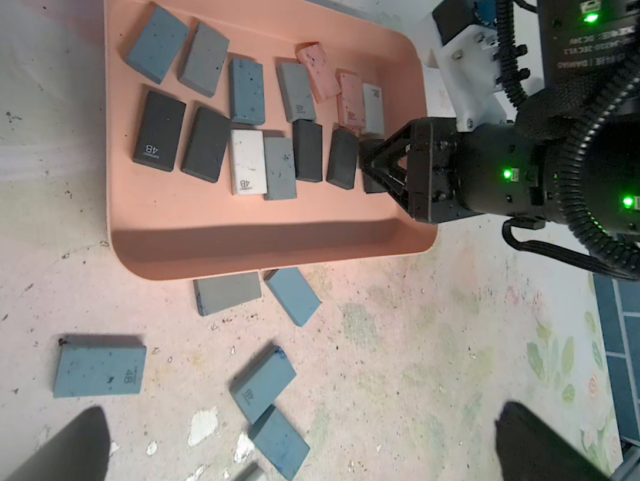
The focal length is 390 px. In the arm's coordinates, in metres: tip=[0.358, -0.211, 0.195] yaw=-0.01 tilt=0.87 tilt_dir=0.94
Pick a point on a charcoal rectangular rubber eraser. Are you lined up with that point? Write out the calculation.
Charcoal rectangular rubber eraser: pixel (160, 129)
Spot straight below the gripper: (131, 327)
Error right in the picture ≈ 0.004 m
Error up in the picture ≈ 0.116 m
Picture right, in the arm's axes = (cos(yaw), sin(yaw)) = (cos(-0.01), sin(-0.01)) = (1.000, -0.010)
Picture up, in the arm's axes = (-sin(yaw), cos(yaw)) = (0.010, 1.000)
Move = error right × picture right + error up × picture up = 0.004 × (1.000, -0.010) + 0.116 × (0.010, 1.000) = (0.005, 0.116) m
New position = tip + move = (0.358, -0.211) + (0.005, 0.116) = (0.363, -0.095) m
Distance to move = √(0.005² + 0.116²) = 0.116 m
Lined up (within 0.02 m)? 0.116 ≥ 0.02, so no
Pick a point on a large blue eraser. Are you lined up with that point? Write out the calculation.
Large blue eraser: pixel (274, 436)
Spot straight below the gripper: (131, 327)
Error right in the picture ≈ 0.098 m
Error up in the picture ≈ -0.073 m
Picture right, in the arm's axes = (cos(yaw), sin(yaw)) = (cos(-0.01), sin(-0.01)) = (1.000, -0.010)
Picture up, in the arm's axes = (-sin(yaw), cos(yaw)) = (0.010, 1.000)
Move = error right × picture right + error up × picture up = 0.098 × (1.000, -0.010) + (-0.073) × (0.010, 1.000) = (0.097, -0.074) m
New position = tip + move = (0.358, -0.211) + (0.097, -0.074) = (0.455, -0.285) m
Distance to move = √(0.097² + (-0.074)²) = 0.122 m
Lined up (within 0.02 m)? 0.122 ≥ 0.02, so no
